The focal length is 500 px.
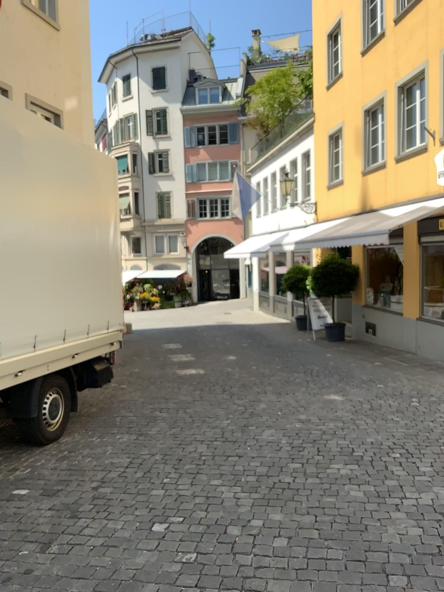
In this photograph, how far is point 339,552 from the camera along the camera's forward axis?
266 centimetres

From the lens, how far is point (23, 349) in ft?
14.3

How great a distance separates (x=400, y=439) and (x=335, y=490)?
1388 millimetres

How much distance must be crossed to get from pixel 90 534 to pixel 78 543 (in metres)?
0.11

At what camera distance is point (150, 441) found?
4801mm

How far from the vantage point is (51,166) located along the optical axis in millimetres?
4887

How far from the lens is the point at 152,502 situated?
342 centimetres

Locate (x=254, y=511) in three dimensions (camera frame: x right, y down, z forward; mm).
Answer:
(202, 1393, 3197)

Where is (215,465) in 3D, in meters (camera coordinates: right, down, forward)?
(-0.06, 1.40, 4.08)

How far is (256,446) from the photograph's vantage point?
451cm

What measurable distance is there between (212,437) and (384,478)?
1.74 meters

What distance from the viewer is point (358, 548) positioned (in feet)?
8.87

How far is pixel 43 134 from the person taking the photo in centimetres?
476

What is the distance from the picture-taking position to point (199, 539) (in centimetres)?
288

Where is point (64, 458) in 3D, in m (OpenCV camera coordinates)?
(-1.41, 1.46, 4.44)
